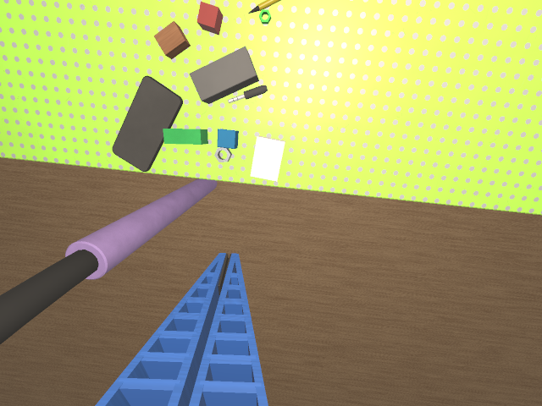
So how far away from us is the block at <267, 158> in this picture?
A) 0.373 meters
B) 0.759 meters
A) 0.373 meters
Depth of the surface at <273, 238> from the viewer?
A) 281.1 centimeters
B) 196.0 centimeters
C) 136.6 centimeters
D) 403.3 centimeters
C) 136.6 centimeters
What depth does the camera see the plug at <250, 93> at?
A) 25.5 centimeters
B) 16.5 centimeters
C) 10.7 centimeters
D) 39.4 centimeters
D) 39.4 centimeters
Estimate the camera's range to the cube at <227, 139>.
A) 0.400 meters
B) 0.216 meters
A) 0.400 meters
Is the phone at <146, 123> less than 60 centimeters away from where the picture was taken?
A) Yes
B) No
A) Yes
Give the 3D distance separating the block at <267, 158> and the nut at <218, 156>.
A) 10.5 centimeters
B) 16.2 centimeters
A) 10.5 centimeters
